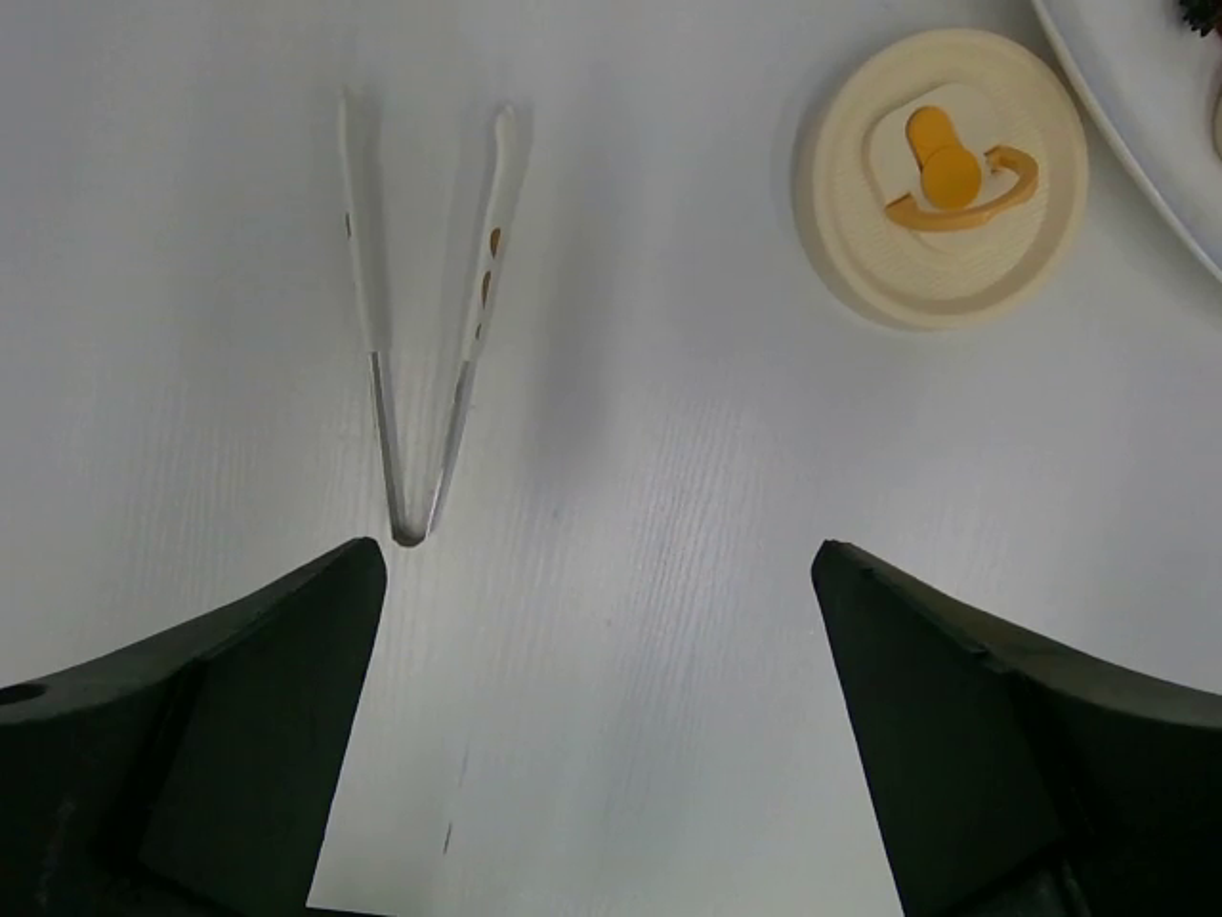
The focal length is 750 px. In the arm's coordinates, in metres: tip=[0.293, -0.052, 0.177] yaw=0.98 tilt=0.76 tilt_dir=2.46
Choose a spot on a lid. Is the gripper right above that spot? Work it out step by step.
Lid: pixel (940, 176)
Spot straight below the gripper: (574, 466)
Error right in the image ≈ 0.143 m
Error up in the image ≈ 0.119 m
Image right, in the arm's axes = (cos(yaw), sin(yaw)) = (cos(0.98), sin(0.98)) = (0.557, 0.830)
Image up, in the arm's axes = (-sin(yaw), cos(yaw)) = (-0.830, 0.557)
Move = error right × image right + error up × image up = 0.143 × (0.557, 0.830) + 0.119 × (-0.830, 0.557) = (-0.019, 0.185) m
Goal = tip + move = (0.293, -0.052) + (-0.019, 0.185) = (0.274, 0.133) m
Distance to move = √((-0.019)² + 0.185²) = 0.186 m
Lined up (within 0.02 m)? 0.186 ≥ 0.02, so no
